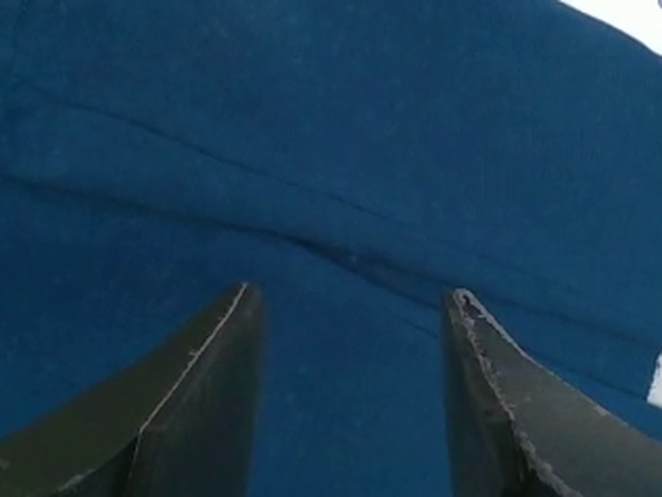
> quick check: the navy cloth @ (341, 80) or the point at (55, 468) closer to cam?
point at (55, 468)
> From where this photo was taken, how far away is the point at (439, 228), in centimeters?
25.4
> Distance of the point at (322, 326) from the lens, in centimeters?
24.6
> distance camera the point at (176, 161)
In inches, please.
8.9
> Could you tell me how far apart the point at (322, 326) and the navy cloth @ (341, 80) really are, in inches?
2.9
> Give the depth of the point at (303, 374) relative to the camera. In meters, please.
0.246
